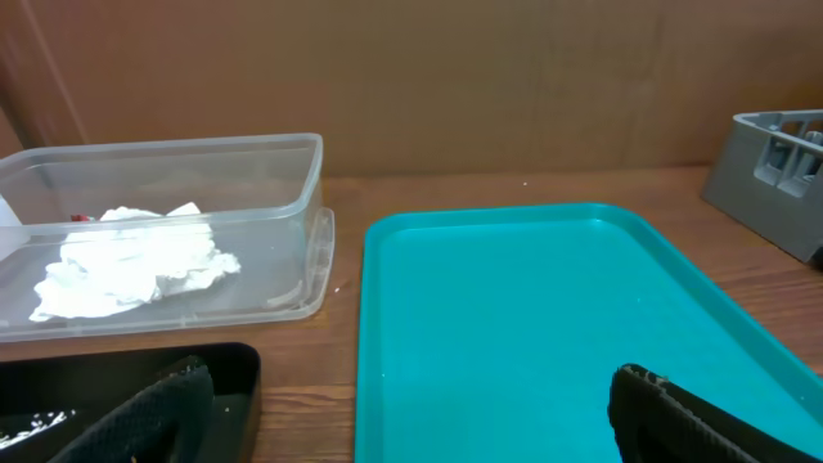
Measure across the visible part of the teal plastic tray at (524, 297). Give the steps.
Actual size ~ 30.4 cm
Edge pixels: (360, 333), (768, 333)
Apparent size = 768 - 360 = 408 px
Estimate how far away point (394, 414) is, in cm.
27.1
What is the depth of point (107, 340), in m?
0.336
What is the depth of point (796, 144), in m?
0.410
